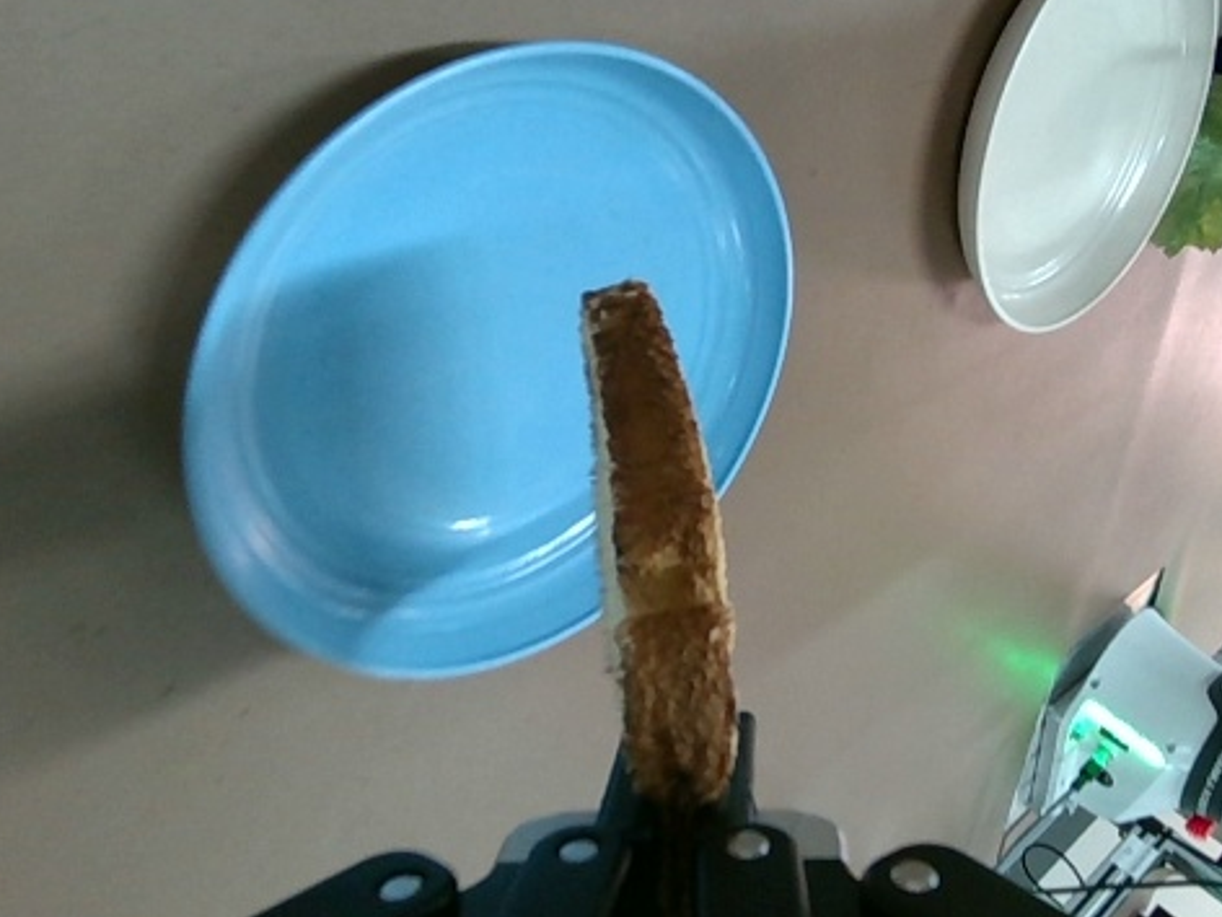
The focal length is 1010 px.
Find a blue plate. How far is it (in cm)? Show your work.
Location: (387, 433)
Edge pixels: (240, 599), (731, 108)
Size in pixels = √((731 − 240)² + (599 − 108)²) = 694 px
Real size ≈ 19.5 cm
Distance from the camera = focal length × real size ÷ size in pixels = 1010 × 19.5 ÷ 694 = 28.4 cm
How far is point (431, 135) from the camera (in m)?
0.26
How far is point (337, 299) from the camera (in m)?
0.26
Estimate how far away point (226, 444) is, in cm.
24.5
